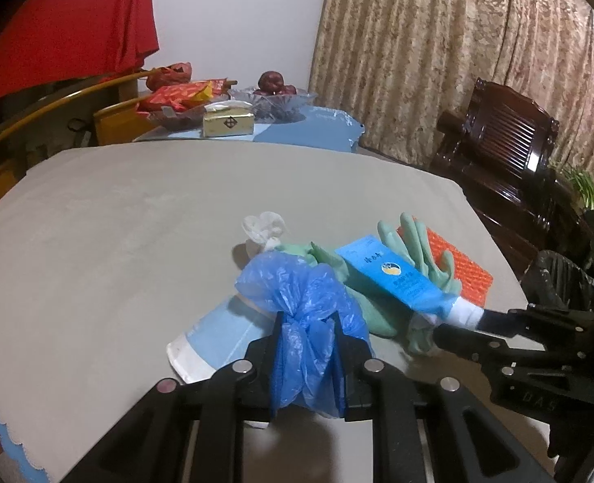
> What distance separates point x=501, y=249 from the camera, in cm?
99.4 cm
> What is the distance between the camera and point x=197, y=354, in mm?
138 mm
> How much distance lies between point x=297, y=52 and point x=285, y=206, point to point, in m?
2.315 m
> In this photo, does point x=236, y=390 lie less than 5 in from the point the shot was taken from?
Yes
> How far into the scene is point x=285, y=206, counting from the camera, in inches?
12.6 in
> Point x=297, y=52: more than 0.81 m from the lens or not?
Yes
